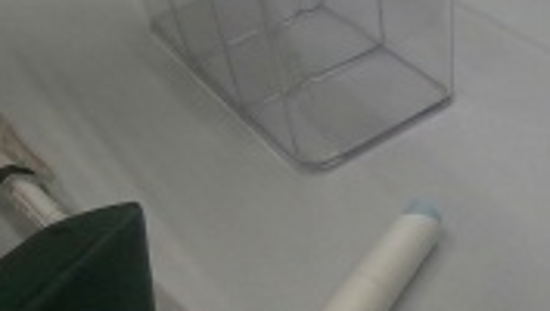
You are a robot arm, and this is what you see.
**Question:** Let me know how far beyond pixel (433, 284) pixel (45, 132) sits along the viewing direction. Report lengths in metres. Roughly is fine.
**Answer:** 0.08 m

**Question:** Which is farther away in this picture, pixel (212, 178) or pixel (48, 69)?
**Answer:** pixel (48, 69)

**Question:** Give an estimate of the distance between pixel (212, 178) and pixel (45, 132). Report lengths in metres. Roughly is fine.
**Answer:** 0.07 m

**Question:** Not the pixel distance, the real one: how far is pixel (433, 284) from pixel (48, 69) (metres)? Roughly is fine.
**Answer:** 0.18 m

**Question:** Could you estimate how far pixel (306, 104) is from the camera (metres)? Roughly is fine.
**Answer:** 0.19 m

